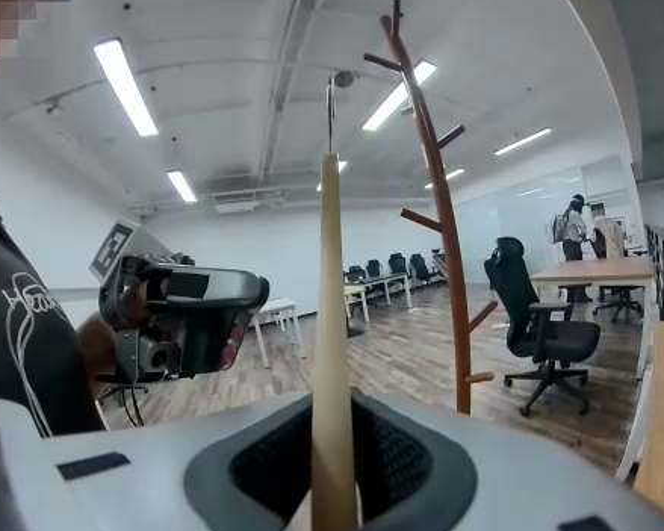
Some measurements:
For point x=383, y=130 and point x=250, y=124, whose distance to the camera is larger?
For point x=383, y=130 versus point x=250, y=124, the deeper object is point x=383, y=130.
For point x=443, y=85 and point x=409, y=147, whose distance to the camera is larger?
For point x=443, y=85 versus point x=409, y=147, the deeper object is point x=409, y=147.
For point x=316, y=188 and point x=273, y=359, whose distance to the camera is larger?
For point x=316, y=188 versus point x=273, y=359, the deeper object is point x=316, y=188.
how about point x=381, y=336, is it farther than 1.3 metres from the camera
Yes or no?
yes
